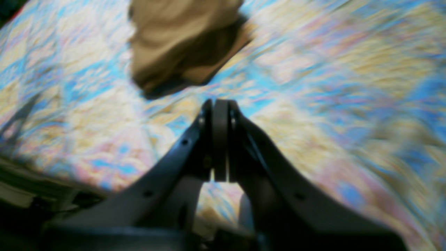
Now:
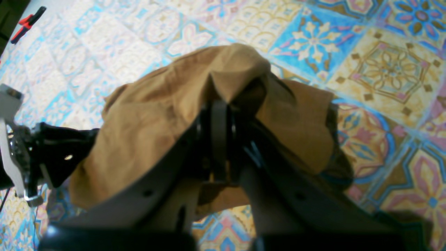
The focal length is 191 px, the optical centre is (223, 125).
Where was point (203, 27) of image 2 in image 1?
out of view
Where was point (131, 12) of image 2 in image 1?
out of view
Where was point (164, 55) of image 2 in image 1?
out of view
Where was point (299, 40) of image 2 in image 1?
out of view
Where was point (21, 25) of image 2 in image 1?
out of view
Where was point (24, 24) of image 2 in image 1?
out of view
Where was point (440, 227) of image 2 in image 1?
out of view
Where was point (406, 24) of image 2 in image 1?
out of view
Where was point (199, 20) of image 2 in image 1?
out of view
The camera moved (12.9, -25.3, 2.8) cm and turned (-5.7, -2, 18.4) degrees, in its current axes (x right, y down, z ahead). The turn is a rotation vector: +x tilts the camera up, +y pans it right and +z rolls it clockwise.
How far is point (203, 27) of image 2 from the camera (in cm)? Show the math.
In image 1: out of view, so can't triangulate
Estimated depth ≈ 32.3 cm
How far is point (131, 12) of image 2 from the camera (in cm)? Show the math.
In image 1: out of view, so can't triangulate
Estimated depth ≈ 42.3 cm
